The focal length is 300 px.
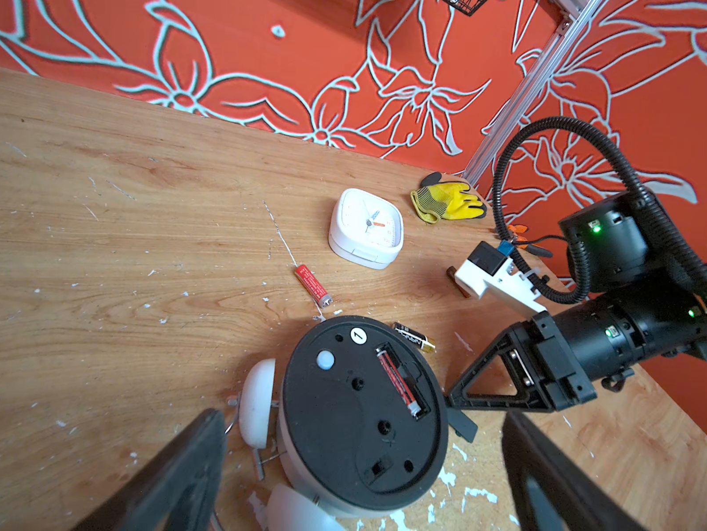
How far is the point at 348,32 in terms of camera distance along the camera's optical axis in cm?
48.9

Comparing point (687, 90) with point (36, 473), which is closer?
point (36, 473)

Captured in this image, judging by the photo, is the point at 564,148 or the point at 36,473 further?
the point at 564,148

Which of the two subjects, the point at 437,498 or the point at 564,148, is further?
the point at 564,148

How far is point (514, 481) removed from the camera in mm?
80

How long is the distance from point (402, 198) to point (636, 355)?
1.336ft

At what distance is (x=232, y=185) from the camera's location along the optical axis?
379 millimetres

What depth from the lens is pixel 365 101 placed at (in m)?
0.582

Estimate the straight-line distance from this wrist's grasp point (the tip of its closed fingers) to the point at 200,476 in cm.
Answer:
4.8

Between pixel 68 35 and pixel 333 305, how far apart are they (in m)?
0.455

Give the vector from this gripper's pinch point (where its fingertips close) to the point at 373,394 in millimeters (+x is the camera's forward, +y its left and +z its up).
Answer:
(106, -8, -33)

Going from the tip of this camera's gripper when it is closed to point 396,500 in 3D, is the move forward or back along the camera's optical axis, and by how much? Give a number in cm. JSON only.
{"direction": "forward", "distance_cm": 6.4}

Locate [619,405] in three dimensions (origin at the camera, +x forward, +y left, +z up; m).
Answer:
(0.385, -0.361, -0.178)

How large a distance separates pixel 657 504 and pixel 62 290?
573 millimetres

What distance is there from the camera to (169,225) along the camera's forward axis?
0.985 ft

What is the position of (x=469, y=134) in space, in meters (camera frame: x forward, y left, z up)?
(0.746, -0.304, 0.318)

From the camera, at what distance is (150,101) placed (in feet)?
1.507

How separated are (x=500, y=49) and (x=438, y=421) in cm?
72.1

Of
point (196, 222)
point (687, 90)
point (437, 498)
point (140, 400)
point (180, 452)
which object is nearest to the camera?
point (180, 452)

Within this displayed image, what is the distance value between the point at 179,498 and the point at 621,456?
1.483 feet

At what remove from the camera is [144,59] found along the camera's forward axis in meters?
0.424

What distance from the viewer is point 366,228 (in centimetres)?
37.4

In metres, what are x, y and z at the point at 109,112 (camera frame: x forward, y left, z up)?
(0.380, 0.299, 0.177)

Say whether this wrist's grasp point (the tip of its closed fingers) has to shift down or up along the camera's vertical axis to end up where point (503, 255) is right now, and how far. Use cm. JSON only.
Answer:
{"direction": "up", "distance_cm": 5.7}

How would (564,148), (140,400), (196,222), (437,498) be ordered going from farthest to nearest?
(564,148), (196,222), (437,498), (140,400)

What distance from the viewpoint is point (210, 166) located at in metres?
0.387

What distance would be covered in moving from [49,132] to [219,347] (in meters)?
0.290
